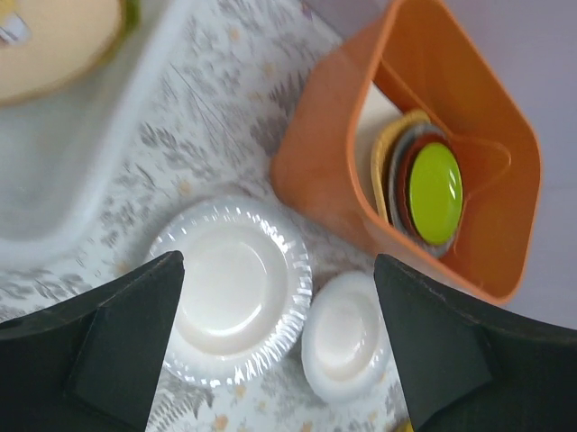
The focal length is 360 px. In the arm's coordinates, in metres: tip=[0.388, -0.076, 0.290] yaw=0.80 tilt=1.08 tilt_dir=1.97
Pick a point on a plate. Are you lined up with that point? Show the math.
Plate: at (247, 287)
Spot straight below the gripper: (129, 250)
Gap right in the picture ≈ 0.141 m
Gap up in the picture ≈ -0.048 m
Picture right, in the arm's axes = (cos(yaw), sin(yaw)) = (cos(0.80), sin(0.80)) = (0.697, 0.717)
Picture up, in the arm's axes = (-sin(yaw), cos(yaw)) = (-0.717, 0.697)
Move = gap right · picture right + gap up · picture up = 0.141 · (0.697, 0.717) + (-0.048) · (-0.717, 0.697) = (0.133, 0.068) m
Goal = tip + move = (0.388, -0.076) + (0.133, 0.068) = (0.521, -0.008) m
Length of the move = √(0.133² + 0.068²) = 0.149 m
Lined up (within 0.02 m)? 0.149 ≥ 0.02, so no
